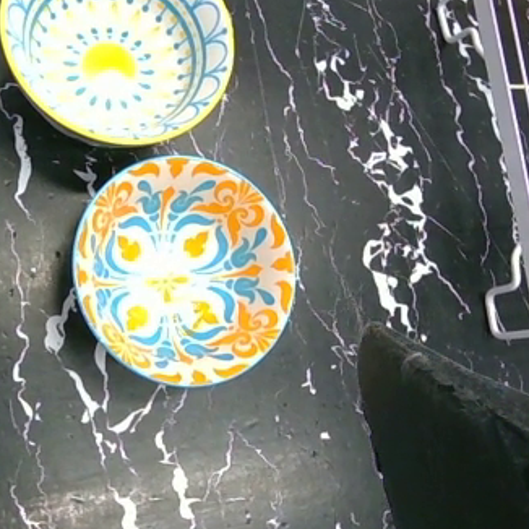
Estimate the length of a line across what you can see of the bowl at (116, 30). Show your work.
Physical span ≈ 12.1 cm
Edge pixels: (0, 35), (232, 35)
Apparent span = 232 - 0 = 232 px
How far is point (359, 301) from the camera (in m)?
0.416
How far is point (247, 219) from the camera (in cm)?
35.8
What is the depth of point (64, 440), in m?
0.349
